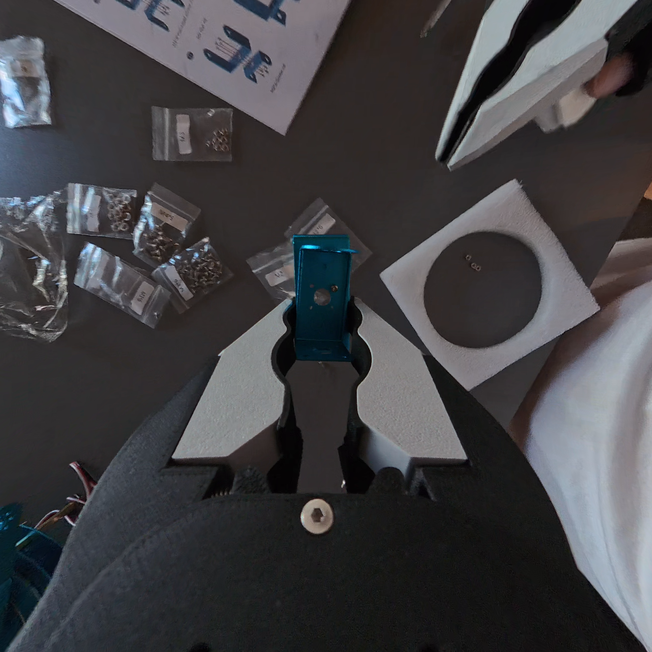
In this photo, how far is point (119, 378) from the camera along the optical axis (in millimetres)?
248

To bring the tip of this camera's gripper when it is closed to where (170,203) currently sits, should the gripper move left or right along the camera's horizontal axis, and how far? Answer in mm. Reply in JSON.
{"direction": "left", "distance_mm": 127}

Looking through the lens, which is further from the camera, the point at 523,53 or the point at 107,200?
the point at 107,200

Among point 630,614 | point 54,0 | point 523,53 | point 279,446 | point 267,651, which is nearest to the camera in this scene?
point 267,651

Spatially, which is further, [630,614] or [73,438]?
[73,438]

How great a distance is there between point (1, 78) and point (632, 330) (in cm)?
53.0

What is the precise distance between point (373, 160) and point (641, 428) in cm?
26.1

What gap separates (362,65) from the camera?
8.12 inches

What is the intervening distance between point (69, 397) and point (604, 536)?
1.443 ft

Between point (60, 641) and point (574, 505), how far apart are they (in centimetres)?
30.0

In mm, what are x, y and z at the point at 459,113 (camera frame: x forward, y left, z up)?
(139, -68, 108)

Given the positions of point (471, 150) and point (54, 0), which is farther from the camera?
point (54, 0)

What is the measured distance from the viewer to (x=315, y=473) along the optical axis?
247mm

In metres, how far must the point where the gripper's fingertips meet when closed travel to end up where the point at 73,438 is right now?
0.29

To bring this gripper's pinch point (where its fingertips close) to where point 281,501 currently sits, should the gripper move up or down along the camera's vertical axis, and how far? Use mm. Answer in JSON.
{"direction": "down", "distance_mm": 48}

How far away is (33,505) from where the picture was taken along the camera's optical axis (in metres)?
0.27

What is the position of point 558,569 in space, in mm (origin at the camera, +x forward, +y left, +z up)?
(47, -40, -42)

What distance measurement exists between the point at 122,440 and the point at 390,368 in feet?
0.93

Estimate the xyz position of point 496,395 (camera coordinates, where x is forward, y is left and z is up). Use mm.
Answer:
(228, -142, -58)

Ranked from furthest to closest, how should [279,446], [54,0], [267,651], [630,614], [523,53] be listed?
[54,0] → [630,614] → [523,53] → [279,446] → [267,651]

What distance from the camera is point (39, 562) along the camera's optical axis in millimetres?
212

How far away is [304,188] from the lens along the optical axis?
0.719 feet

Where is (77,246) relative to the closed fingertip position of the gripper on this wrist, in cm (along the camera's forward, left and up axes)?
(8.3, 21.4, 5.5)

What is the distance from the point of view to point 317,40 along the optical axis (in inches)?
8.06

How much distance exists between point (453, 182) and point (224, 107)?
0.621ft

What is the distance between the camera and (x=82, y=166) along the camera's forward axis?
0.23 meters

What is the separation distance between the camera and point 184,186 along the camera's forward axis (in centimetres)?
22.5
